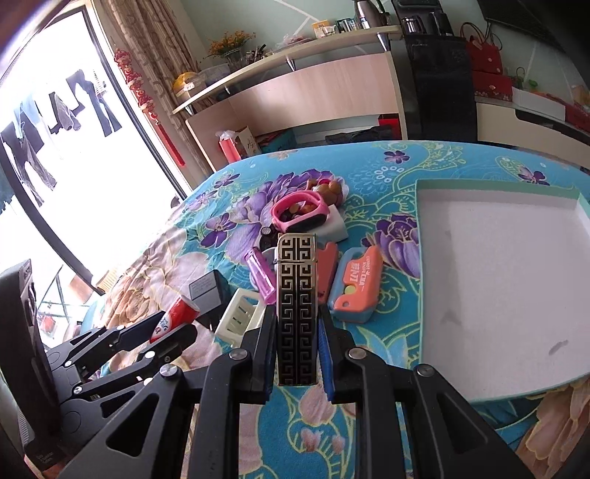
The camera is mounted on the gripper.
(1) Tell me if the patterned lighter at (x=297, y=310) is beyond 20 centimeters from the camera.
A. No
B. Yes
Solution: A.
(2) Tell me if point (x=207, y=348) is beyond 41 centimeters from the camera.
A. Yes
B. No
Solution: B.
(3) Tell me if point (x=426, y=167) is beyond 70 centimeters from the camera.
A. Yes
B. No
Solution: B.
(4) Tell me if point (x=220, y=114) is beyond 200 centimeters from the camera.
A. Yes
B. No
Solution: B.
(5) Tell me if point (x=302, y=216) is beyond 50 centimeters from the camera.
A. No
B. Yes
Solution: A.
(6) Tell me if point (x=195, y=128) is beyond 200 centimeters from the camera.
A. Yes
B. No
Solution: B.
